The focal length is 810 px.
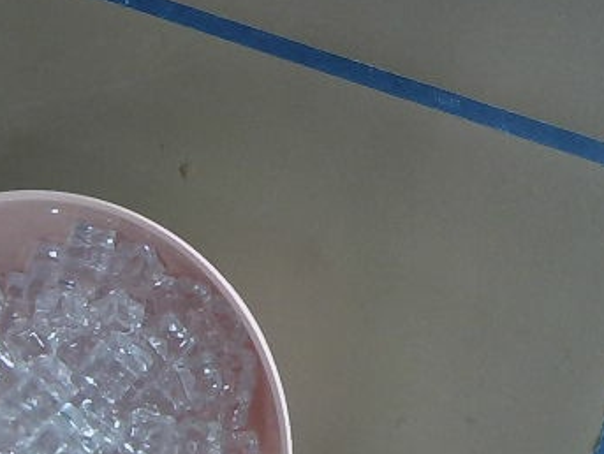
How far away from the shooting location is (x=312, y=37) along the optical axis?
1.294 feet

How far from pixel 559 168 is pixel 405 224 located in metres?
0.08

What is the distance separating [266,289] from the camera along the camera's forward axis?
0.40 meters

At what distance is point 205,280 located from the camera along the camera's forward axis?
0.36 metres

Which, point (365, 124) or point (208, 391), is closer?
point (208, 391)

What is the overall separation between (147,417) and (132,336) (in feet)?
0.12

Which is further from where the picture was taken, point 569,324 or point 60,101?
point 60,101

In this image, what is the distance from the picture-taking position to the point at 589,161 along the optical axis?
0.38m

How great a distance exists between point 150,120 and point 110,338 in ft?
0.36

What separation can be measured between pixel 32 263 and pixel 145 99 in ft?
0.32

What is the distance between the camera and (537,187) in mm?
382

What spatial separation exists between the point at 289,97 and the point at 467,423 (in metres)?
0.18

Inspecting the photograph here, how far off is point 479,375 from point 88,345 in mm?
180

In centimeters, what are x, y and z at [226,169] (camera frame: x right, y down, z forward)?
(-3.7, -2.8, 40.1)

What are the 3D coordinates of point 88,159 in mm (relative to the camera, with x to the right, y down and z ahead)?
(-107, -34, 410)

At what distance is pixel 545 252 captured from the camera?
0.38 meters

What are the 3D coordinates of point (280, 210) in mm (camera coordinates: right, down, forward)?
(-10, -8, 398)

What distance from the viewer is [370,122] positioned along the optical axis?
39.2 centimetres

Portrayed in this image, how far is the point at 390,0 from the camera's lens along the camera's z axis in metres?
0.39

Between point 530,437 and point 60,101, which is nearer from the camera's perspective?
point 530,437

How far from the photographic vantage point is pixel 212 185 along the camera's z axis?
40.2 cm
